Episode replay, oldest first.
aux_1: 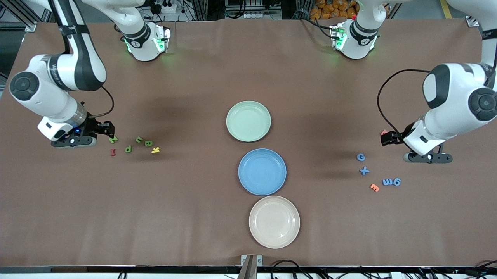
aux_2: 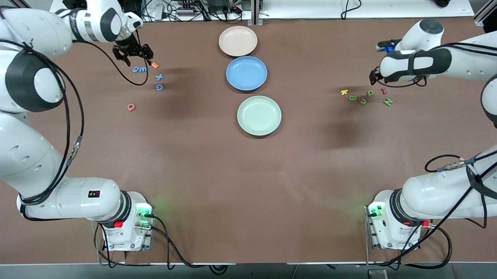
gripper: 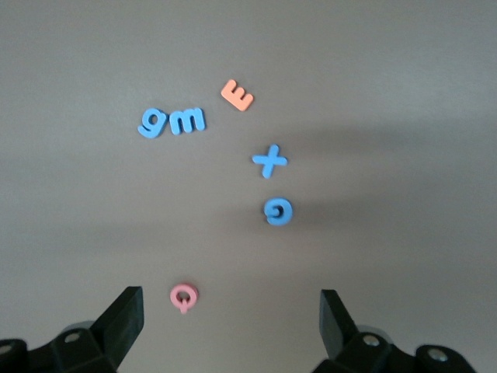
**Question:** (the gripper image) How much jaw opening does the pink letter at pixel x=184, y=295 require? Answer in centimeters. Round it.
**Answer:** 3

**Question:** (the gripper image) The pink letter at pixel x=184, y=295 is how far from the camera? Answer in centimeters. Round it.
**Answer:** 38

